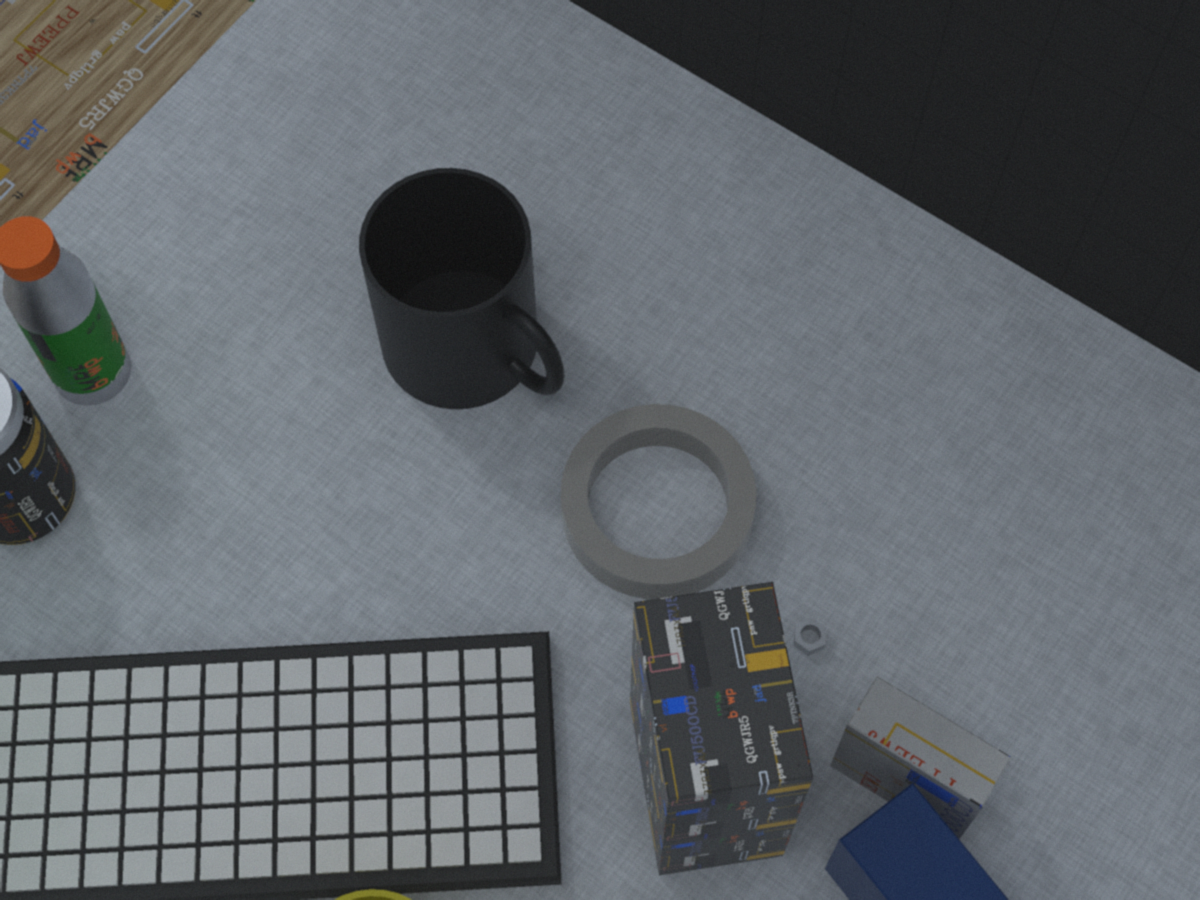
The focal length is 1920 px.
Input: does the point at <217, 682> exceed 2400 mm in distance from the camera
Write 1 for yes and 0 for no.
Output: 0
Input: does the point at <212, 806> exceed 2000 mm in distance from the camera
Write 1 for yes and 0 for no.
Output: 0
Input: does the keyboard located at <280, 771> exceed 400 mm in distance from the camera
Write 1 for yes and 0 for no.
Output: 1
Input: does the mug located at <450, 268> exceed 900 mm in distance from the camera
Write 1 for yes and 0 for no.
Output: 1
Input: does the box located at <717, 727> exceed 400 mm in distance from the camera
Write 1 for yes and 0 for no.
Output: 1
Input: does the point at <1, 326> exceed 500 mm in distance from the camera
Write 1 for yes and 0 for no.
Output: 1
